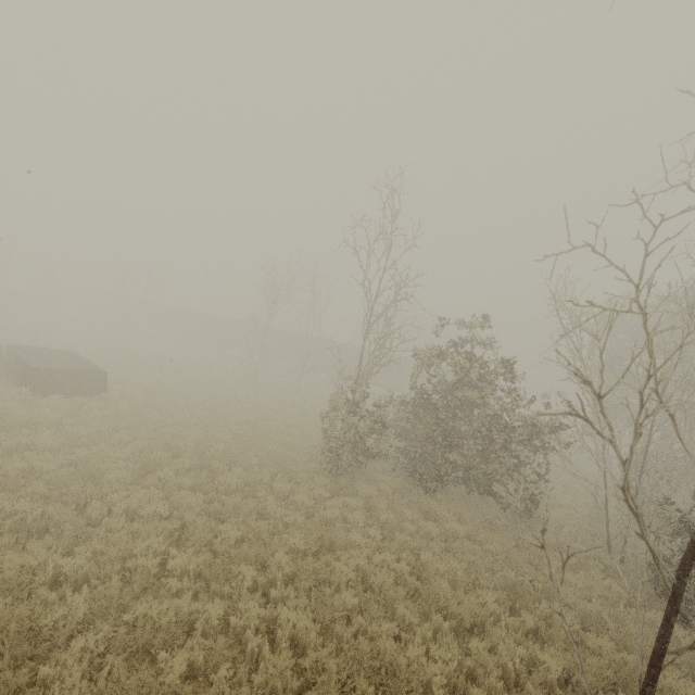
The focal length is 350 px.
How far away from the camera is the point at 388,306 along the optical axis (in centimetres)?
1226

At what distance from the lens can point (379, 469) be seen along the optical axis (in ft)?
48.9

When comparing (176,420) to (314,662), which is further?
(176,420)

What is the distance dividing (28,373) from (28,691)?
14258 millimetres

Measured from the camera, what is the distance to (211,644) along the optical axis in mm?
5105

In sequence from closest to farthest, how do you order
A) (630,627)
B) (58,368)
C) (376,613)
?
(376,613)
(630,627)
(58,368)

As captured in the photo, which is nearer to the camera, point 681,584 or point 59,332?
point 681,584

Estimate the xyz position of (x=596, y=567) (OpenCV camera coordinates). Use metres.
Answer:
(7.30, 6.44, 10.17)

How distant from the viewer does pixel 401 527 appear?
10.2 m

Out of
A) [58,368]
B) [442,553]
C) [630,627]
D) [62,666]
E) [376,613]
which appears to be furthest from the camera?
[58,368]

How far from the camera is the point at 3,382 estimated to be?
53.7ft

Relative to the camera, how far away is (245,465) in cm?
1216

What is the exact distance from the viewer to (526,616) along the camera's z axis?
7379mm

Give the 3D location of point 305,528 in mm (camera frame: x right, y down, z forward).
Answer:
(-1117, 4829, 9281)

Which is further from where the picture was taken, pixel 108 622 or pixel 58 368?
pixel 58 368

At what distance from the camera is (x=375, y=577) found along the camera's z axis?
24.5 feet

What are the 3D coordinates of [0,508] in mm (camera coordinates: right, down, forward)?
(-7399, 3439, 7410)

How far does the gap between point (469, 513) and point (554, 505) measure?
234 inches

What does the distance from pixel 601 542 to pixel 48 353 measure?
2726 centimetres

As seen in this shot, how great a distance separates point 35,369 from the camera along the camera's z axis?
14.6 meters

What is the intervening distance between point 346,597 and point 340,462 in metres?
5.61
